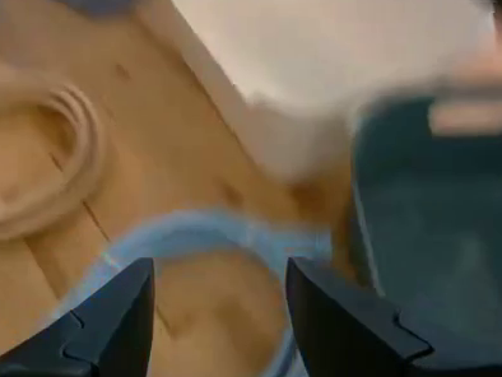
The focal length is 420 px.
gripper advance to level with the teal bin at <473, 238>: 12.6 centimetres
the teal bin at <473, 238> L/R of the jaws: right
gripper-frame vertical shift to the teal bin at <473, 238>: down 4.6 centimetres
